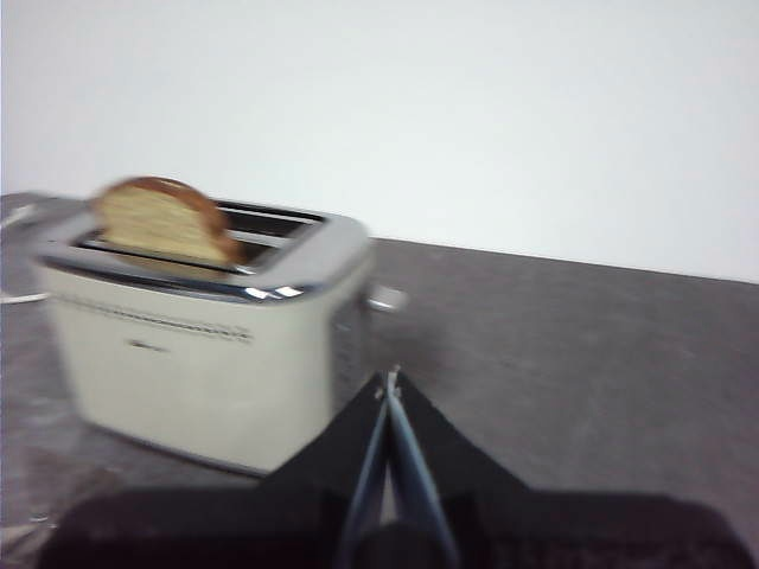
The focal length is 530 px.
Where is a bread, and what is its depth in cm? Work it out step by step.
Pixel: (160, 223)
Opposite edges: (93, 205), (228, 228)
Apparent size = √((228 - 93)² + (228 - 205)²) = 137 px
True size ≈ 10.4 cm
Depth = focal length × true size / apparent size = 530 × 10.4 / 137 = 40.2 cm
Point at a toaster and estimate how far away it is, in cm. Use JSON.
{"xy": [201, 343], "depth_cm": 37.5}
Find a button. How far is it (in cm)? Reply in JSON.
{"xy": [387, 300], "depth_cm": 43.1}
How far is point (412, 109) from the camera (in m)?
0.780
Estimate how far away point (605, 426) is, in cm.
49.5
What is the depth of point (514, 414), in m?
0.509
